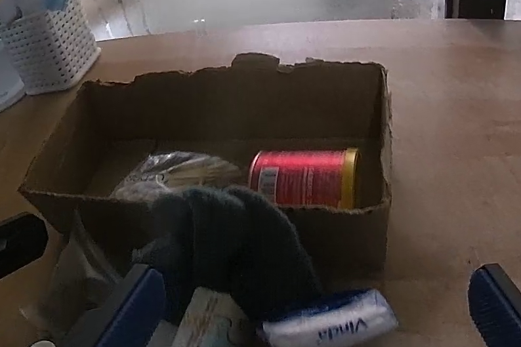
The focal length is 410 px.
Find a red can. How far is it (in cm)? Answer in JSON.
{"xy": [306, 176], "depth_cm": 22.0}
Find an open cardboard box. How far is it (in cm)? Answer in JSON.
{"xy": [355, 229], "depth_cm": 20.3}
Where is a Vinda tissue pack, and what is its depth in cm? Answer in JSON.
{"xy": [329, 324], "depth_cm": 15.0}
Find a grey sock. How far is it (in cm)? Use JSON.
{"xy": [250, 242], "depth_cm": 19.5}
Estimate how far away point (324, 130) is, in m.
0.309
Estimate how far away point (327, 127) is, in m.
0.307
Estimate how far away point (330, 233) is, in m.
0.208
